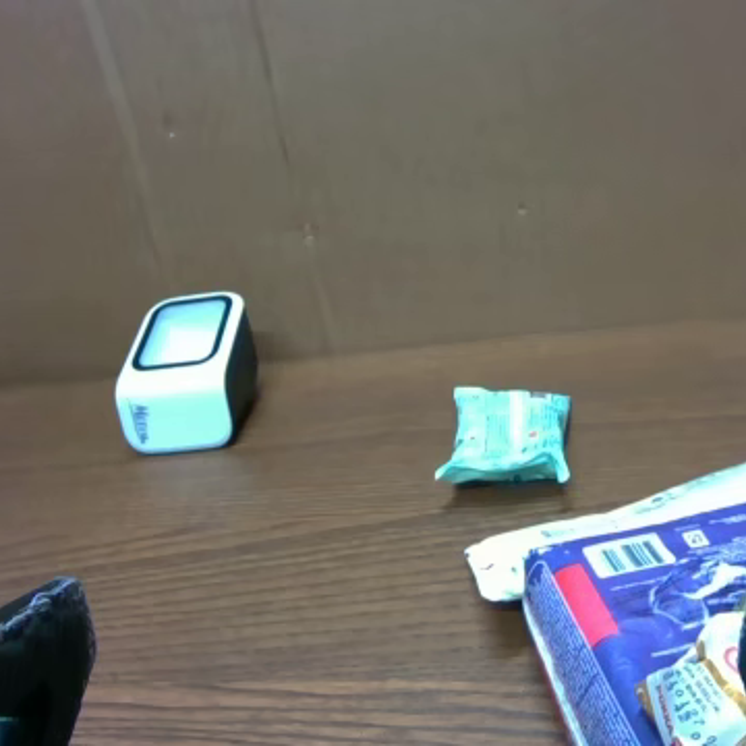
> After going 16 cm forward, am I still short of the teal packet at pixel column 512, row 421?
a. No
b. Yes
b.
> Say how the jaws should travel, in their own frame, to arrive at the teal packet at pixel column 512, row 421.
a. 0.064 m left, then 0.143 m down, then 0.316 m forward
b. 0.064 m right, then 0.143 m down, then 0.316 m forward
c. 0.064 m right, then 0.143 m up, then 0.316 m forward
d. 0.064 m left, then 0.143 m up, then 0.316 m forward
b.
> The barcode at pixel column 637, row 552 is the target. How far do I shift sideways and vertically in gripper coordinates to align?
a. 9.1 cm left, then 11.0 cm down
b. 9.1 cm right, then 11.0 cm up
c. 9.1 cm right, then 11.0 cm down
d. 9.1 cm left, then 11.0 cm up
c.
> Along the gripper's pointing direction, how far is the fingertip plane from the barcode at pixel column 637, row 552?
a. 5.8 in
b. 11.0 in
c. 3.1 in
a.
